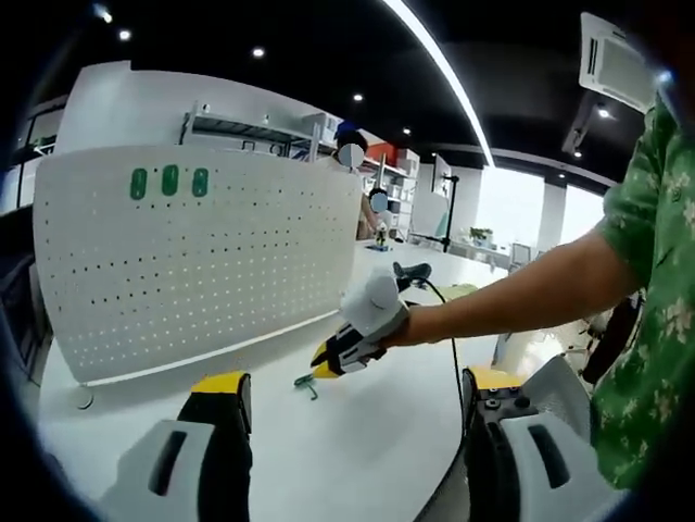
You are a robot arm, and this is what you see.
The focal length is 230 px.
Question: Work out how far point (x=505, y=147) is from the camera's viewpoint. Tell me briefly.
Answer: Roughly 364.8 centimetres from the viewpoint.

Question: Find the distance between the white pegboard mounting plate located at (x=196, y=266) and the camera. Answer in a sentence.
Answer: The camera is 30.8 centimetres from the white pegboard mounting plate located at (x=196, y=266).

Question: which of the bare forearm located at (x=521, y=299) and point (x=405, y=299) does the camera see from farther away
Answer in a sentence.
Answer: Point (x=405, y=299) is more distant.

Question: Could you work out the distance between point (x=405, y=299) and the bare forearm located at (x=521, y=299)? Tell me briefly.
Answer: approx 58.8 centimetres

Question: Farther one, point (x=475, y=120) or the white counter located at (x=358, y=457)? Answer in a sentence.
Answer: Point (x=475, y=120) is further away.

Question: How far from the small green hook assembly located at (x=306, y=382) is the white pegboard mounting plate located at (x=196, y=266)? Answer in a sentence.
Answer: The distance is about 26.6 centimetres.

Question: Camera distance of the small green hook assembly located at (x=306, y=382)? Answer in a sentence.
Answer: That's 35.2 centimetres.

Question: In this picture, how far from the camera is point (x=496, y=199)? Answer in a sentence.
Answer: That's 455.0 centimetres.

